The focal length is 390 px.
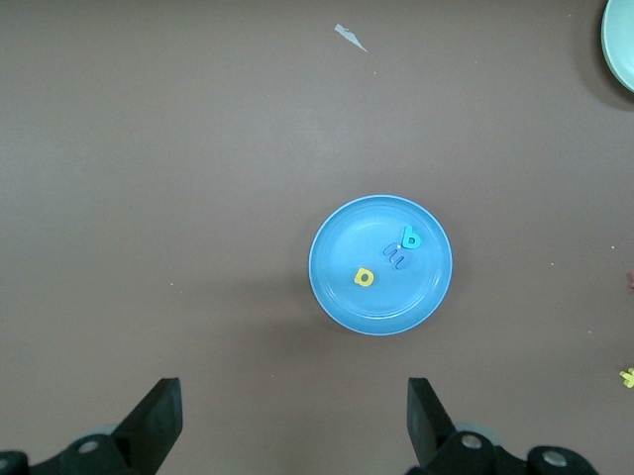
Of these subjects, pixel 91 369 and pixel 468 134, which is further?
pixel 91 369

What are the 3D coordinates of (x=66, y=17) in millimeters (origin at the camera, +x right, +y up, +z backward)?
(-344, 306, -518)

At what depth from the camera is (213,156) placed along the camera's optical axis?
0.537m

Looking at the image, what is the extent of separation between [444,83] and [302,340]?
1.361ft

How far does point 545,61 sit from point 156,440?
0.619 metres

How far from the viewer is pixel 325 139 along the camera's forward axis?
1.749 ft

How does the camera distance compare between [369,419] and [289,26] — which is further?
[369,419]

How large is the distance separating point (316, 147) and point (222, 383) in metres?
0.373

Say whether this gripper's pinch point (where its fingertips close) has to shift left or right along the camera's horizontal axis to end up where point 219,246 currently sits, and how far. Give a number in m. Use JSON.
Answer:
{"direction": "left", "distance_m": 0.134}

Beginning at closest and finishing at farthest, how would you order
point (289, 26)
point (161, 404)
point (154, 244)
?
1. point (161, 404)
2. point (289, 26)
3. point (154, 244)

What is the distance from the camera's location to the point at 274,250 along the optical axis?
0.551 m

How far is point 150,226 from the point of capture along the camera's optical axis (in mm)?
548

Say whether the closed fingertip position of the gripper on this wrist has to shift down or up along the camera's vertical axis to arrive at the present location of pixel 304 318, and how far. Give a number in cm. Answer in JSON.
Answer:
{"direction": "down", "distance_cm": 4.9}

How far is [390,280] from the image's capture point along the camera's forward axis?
1.791 feet

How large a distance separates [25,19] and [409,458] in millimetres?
833

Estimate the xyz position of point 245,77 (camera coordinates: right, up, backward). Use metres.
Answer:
(-0.103, 0.226, -0.525)

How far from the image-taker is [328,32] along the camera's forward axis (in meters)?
0.518

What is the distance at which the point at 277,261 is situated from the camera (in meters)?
0.552

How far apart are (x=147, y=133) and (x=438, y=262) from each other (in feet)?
1.462

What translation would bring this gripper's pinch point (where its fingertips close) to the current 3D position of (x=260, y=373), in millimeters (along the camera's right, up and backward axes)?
(-79, -134, -406)

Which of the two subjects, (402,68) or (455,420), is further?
(455,420)

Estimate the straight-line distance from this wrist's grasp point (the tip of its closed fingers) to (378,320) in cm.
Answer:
39.6

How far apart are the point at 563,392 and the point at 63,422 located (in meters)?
0.757

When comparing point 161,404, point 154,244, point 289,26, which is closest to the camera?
point 161,404

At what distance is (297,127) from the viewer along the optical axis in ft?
1.744

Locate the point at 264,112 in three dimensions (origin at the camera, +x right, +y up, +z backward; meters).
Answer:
(-0.077, 0.179, -0.530)

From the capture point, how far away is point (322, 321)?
561 millimetres
